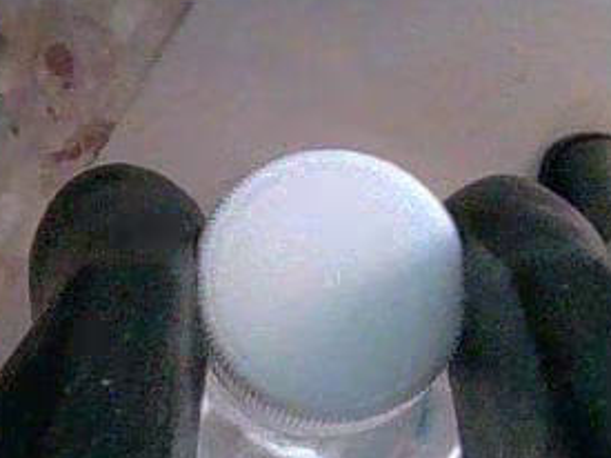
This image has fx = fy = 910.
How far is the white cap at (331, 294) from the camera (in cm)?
8.8
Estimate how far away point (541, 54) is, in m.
0.612
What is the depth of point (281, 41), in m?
0.640
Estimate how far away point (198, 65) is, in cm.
65.2
